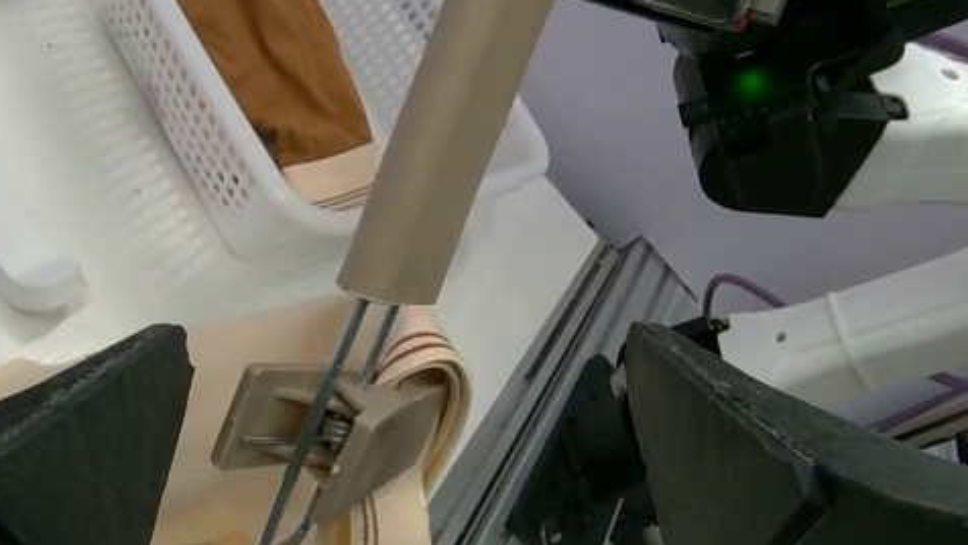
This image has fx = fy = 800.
(1) The clip seen at x=314, y=432 closer than 50mm to the fingertips?
Solution: Yes.
